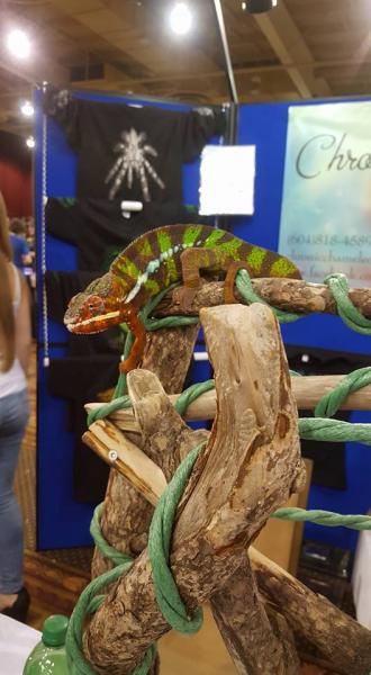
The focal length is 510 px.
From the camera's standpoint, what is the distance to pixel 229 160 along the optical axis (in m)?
1.84

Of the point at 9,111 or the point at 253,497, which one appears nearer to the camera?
the point at 253,497

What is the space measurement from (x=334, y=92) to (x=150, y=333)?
2.74 meters

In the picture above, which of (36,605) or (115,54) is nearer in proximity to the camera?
(36,605)

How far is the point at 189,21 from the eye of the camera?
97.4 inches

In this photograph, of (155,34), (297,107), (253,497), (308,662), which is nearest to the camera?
(253,497)

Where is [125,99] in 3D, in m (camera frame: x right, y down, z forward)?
(-0.22, -0.86, 1.84)

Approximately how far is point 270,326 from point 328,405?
151mm

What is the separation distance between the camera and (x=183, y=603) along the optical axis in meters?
0.39

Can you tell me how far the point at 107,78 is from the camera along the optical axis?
129 inches

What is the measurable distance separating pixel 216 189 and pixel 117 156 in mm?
380

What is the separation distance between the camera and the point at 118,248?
1904mm

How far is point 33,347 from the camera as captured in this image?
5.27 m

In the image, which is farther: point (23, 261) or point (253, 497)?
point (23, 261)

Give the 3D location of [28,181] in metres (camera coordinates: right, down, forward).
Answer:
(-1.96, -1.95, 6.36)

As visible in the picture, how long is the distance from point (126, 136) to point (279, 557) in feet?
5.13

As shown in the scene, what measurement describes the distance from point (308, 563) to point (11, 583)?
1.13m

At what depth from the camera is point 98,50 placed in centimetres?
308

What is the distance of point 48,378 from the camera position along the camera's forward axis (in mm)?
1945

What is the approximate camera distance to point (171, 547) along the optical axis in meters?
0.39

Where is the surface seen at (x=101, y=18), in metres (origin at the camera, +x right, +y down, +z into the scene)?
(-0.45, -1.70, 2.71)

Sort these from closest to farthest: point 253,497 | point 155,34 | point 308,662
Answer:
point 253,497 < point 308,662 < point 155,34

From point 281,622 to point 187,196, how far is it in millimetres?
1630
